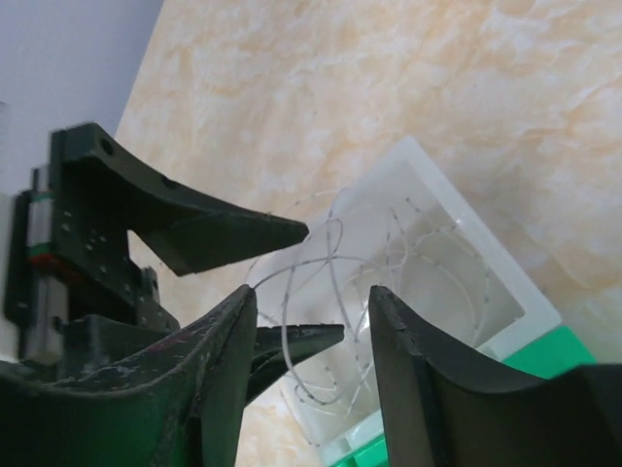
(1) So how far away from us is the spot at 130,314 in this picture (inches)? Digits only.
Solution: 6.8
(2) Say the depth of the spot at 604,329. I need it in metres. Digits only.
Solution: 0.222
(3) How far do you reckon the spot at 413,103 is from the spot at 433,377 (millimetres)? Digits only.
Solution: 278
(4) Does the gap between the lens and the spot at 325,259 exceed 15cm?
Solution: Yes
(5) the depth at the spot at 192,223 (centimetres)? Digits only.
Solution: 20.1
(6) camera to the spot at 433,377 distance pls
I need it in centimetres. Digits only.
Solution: 7.4
